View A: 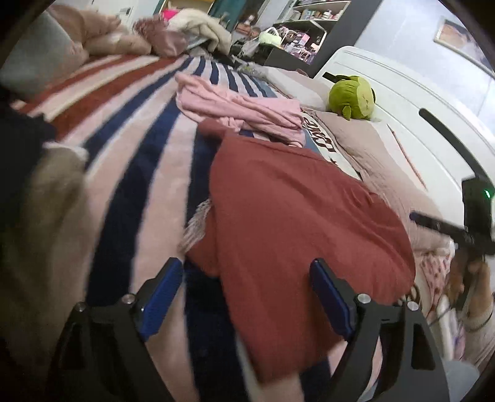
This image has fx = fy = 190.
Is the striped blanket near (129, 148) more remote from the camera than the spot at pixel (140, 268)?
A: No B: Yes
B

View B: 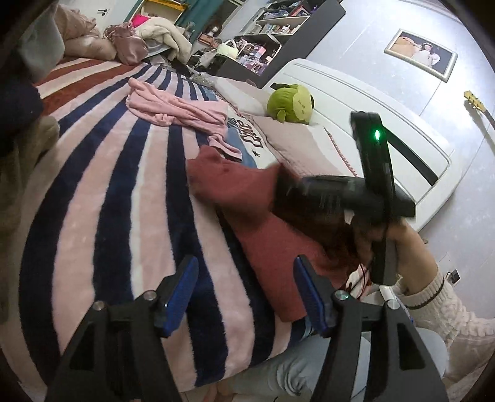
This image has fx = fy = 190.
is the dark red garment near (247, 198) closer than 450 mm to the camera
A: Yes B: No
A

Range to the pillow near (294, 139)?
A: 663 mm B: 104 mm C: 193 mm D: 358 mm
A

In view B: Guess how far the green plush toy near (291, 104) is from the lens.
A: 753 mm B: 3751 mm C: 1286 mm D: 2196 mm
A

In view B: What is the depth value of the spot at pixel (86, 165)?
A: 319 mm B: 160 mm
B

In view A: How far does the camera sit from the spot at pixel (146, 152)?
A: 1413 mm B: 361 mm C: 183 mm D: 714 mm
C

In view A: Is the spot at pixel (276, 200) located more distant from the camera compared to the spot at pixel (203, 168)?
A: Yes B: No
B

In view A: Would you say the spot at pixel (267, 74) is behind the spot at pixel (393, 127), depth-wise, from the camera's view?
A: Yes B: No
A

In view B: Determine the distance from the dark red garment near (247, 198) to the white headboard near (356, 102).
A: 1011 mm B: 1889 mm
A

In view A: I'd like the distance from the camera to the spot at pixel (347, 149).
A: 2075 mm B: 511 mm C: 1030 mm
B

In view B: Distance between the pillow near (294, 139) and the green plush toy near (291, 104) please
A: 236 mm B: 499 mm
A

